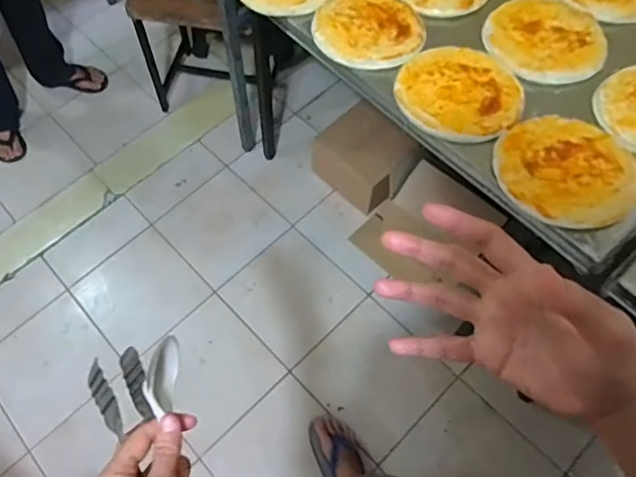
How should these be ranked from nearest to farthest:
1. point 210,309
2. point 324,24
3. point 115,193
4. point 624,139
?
point 624,139, point 324,24, point 210,309, point 115,193

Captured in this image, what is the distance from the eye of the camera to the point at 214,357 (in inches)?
55.83

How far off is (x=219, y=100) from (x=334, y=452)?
119.4 centimetres

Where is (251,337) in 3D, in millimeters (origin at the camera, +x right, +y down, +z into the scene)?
(-182, 260, 1441)

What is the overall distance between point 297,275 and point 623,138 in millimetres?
872

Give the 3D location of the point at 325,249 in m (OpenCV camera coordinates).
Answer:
(0.014, 0.031, 1.562)

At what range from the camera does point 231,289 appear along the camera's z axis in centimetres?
152.3

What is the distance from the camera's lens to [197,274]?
155.1 centimetres

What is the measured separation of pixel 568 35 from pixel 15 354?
4.944 ft

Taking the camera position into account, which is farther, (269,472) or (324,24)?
(269,472)

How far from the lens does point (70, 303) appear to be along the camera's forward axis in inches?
58.17

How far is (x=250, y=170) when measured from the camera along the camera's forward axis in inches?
67.86

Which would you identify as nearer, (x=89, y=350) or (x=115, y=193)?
(x=89, y=350)

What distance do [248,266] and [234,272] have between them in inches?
1.74

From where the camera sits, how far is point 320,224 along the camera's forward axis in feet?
5.31

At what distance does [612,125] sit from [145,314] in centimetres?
117.5

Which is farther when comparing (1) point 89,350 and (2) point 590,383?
(1) point 89,350

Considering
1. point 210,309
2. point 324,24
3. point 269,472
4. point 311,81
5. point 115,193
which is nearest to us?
point 324,24

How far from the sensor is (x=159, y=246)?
159.0cm

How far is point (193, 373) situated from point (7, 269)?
0.66 m

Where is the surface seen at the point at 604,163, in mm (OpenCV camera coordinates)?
(419, -114, 849)

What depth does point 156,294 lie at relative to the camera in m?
1.51

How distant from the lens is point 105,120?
70.46 inches
